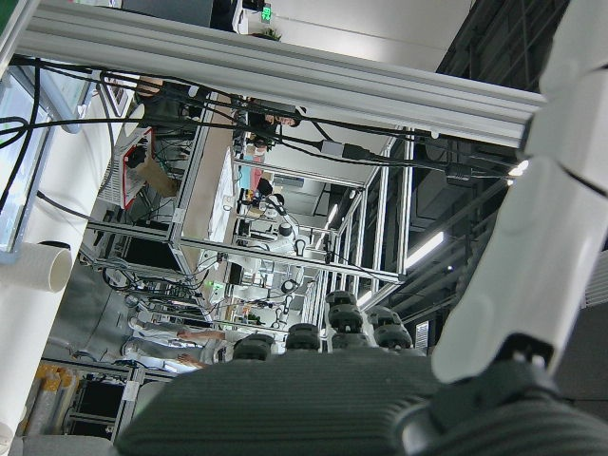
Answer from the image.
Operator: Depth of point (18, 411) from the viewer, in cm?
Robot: roughly 93.7 cm
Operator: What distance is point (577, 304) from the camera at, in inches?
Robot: roughly 2.7 in
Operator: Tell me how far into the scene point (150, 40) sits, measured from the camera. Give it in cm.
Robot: roughly 46.8 cm
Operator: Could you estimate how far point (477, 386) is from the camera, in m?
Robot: roughly 0.069 m
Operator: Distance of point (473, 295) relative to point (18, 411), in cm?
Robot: roughly 113.9 cm
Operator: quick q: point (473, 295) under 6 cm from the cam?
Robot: no
